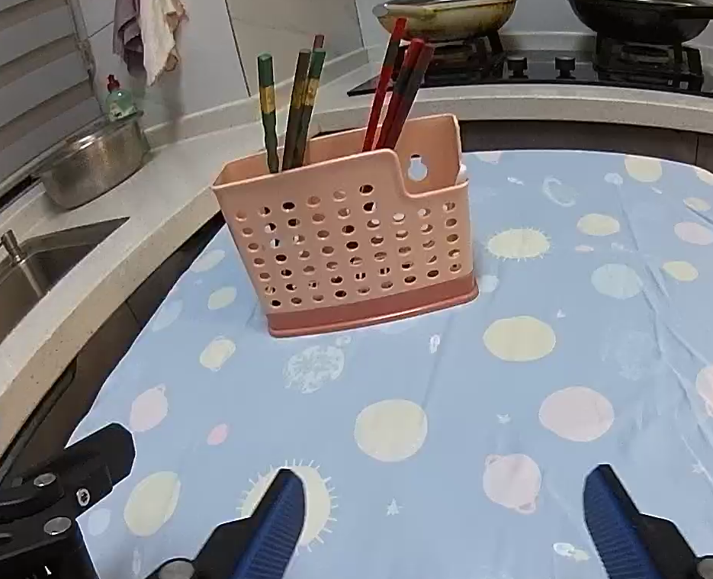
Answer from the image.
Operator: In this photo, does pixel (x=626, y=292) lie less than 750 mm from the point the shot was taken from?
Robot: yes
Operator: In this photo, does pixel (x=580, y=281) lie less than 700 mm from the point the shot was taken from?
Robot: yes
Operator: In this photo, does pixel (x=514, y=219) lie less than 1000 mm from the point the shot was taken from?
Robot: yes
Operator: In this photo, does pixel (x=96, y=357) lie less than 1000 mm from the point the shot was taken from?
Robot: yes
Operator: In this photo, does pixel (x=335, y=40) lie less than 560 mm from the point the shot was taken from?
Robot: no
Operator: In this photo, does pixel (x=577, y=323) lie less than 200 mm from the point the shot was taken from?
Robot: no
